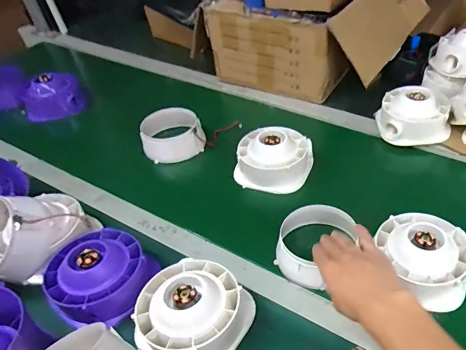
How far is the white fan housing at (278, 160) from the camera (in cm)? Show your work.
Edge pixels: (236, 160), (313, 160)
Actual size ≈ 14.3 cm
Size in pixels = 313 - 236 = 77 px
Focal length ≈ 370 px
Depth = focal length * actual size / size in pixels = 370 * 14.3 / 77 = 68.7 cm
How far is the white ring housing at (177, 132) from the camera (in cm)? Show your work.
Edge pixels: (139, 135), (205, 135)
Actual size ≈ 13.7 cm
Size in pixels = 205 - 139 = 66 px
Depth = focal length * actual size / size in pixels = 370 * 13.7 / 66 = 76.8 cm
